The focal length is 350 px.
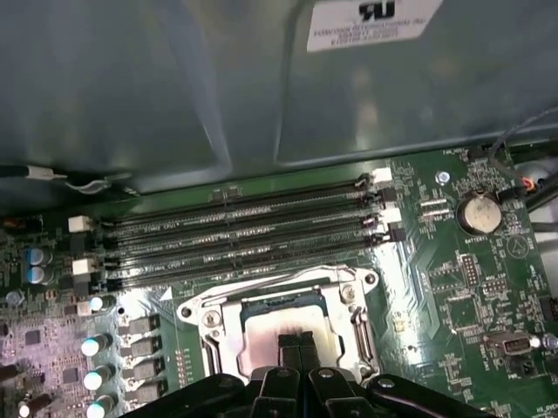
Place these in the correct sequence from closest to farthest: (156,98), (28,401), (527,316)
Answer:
(156,98)
(28,401)
(527,316)

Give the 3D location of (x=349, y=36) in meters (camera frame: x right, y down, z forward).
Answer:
(0.017, -0.043, 0.084)

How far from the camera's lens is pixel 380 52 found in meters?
0.09

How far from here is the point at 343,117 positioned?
133mm

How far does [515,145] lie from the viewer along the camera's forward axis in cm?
21.0

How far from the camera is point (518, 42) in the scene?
0.332 feet

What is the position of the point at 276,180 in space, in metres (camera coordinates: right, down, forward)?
(0.000, -0.017, 0.183)

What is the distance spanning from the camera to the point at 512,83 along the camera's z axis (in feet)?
0.42

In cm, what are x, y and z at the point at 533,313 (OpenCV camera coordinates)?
(13.5, 5.3, 18.0)

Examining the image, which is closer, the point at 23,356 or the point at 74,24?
the point at 74,24

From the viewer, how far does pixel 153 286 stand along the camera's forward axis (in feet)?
0.57

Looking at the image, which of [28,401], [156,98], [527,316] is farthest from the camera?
[527,316]

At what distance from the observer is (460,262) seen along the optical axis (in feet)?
0.60

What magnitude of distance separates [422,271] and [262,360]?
93 millimetres

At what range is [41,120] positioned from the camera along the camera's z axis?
0.10 meters

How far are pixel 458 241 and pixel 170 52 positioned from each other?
169 millimetres

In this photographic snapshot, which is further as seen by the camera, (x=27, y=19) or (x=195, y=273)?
(x=195, y=273)

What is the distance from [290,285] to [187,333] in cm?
5.6

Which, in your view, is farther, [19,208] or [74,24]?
[19,208]

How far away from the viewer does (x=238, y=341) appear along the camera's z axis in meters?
0.16

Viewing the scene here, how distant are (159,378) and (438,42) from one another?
0.18 m

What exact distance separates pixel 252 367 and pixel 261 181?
0.09 metres
